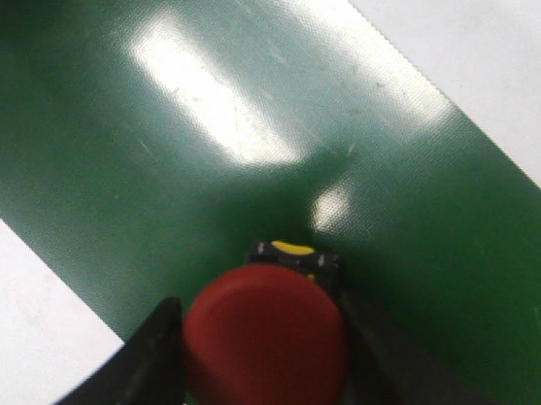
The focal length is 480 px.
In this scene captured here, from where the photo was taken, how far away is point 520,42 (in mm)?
241

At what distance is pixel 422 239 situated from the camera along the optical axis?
175mm

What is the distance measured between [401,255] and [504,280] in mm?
37

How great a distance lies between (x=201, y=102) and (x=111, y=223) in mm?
57

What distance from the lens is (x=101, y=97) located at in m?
0.178

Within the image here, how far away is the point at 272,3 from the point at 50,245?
0.122 metres

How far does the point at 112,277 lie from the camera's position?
181 millimetres

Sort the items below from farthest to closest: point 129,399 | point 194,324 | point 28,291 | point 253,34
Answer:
point 28,291, point 253,34, point 194,324, point 129,399

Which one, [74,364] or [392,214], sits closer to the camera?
[392,214]

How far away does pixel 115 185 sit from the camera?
0.179 m

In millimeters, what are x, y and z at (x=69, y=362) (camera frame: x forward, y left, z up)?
(254, 107, -85)

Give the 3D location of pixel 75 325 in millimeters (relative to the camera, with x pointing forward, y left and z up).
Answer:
(253, 104, -66)

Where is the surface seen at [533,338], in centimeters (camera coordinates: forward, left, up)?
(17.6, -9.4, -4.9)

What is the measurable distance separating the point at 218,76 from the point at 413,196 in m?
0.084

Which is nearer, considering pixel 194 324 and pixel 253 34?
pixel 194 324

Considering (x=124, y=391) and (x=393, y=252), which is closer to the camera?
(x=124, y=391)

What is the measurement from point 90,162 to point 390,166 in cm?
11.1

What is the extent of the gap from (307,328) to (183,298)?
9.1 cm

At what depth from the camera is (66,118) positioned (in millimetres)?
179

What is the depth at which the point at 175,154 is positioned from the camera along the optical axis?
0.582 feet

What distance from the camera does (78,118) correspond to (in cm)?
17.8

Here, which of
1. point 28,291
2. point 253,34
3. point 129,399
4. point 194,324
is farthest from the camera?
point 28,291

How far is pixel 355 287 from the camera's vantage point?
0.583ft
